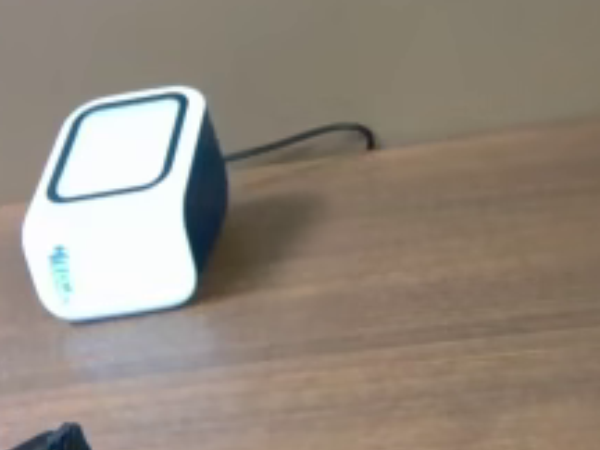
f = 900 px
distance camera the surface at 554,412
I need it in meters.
0.37 m.
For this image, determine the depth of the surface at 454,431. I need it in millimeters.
376 mm.
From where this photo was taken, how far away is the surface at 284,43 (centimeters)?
63 cm.
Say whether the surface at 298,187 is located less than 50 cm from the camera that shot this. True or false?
False.
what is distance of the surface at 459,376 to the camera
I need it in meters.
0.41 m.
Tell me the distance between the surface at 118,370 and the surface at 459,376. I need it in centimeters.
18 cm.
